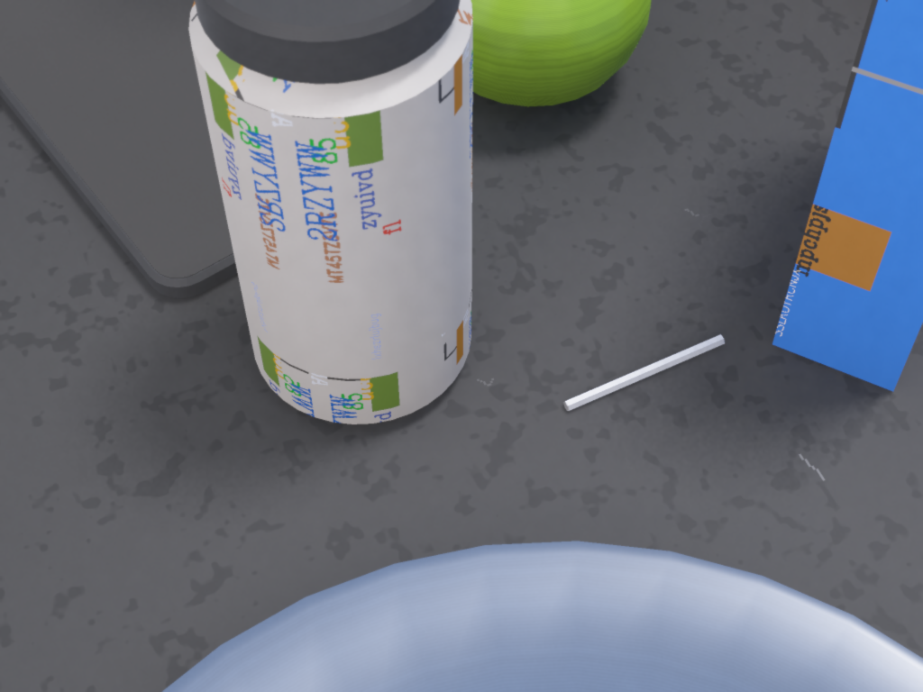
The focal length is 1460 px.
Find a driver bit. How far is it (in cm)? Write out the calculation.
Position in the image: (644, 372)
Edges: (564, 407), (723, 338)
Span in the image = sqrt((723 - 564)^2 + (407 - 338)^2) = 173 px
Actual span ≈ 5.0 cm
Distance from the camera = focal length * actual span / span in the image = 1460 * 5.0 / 173 = 42.2 cm
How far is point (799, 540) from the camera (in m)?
0.371
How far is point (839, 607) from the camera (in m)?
0.360
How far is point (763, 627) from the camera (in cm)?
33.8
